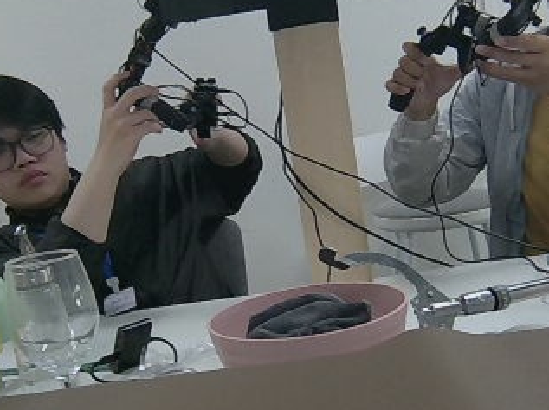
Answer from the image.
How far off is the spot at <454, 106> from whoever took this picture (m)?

roughly 1.46 meters

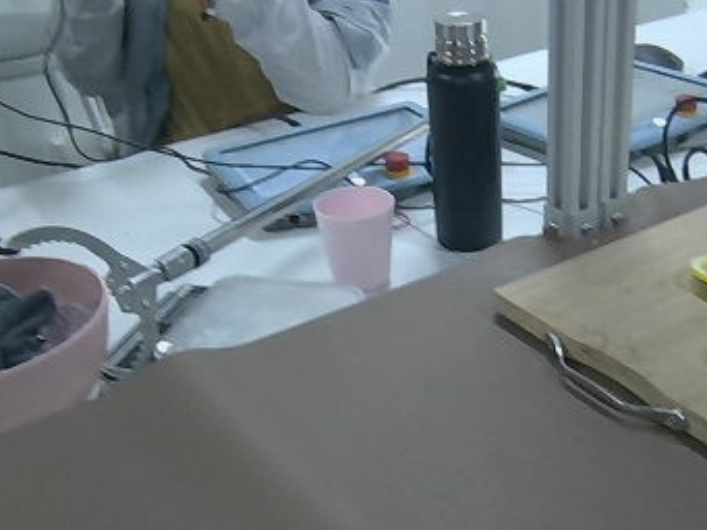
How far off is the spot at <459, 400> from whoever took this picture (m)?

roughly 0.58 meters

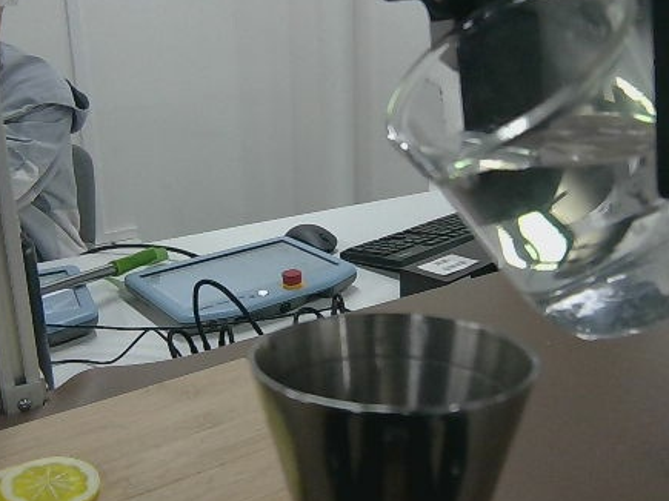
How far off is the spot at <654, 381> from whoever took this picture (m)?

roughly 0.60 meters

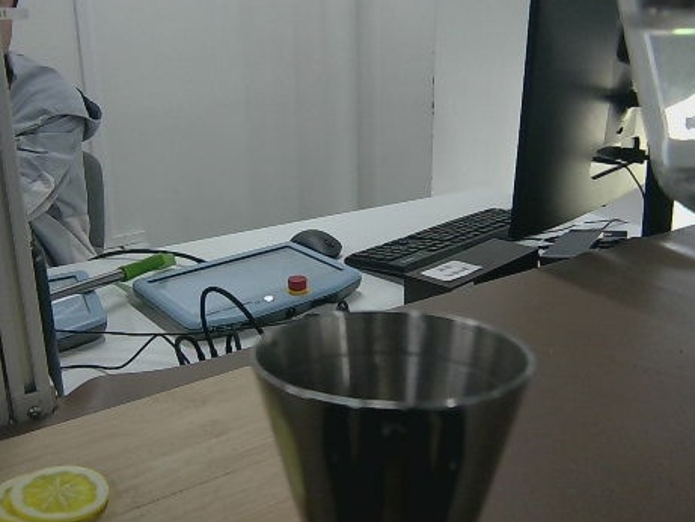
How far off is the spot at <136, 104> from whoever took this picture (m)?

roughly 2.48 meters

